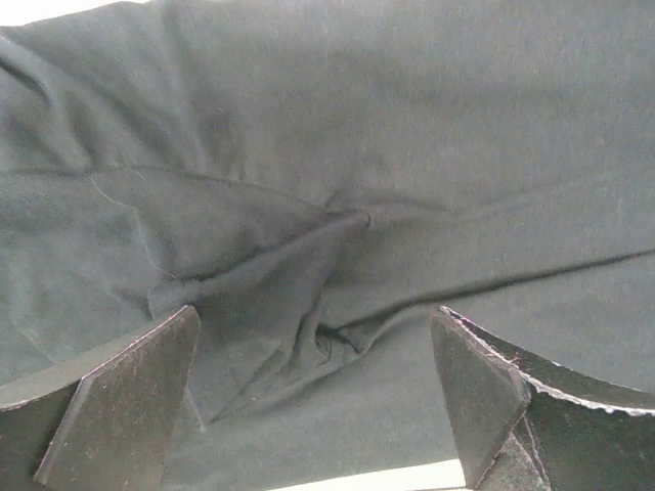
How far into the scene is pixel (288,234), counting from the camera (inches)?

7.3 in

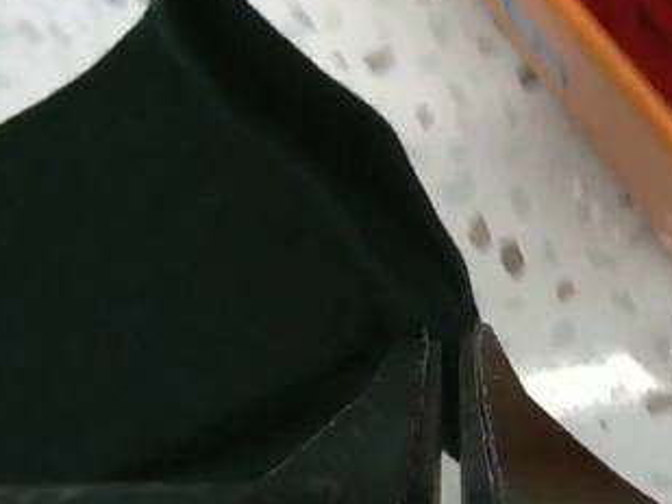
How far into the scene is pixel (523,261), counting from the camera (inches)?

18.0 in

